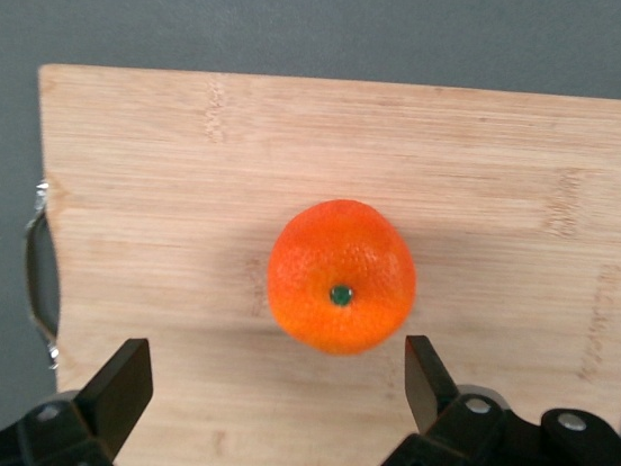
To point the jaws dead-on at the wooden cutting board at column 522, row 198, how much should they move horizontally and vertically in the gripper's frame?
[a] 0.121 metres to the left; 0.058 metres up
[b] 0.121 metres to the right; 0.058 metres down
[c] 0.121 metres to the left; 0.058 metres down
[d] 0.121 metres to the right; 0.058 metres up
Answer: [d]
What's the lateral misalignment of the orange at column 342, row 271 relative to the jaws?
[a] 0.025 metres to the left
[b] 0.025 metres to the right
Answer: [b]
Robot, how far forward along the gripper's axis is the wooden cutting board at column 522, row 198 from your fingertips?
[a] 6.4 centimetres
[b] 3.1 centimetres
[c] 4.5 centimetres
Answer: [a]
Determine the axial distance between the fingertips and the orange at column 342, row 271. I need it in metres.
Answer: 0.017 metres
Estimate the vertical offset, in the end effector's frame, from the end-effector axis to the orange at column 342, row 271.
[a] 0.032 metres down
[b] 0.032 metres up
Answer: [b]
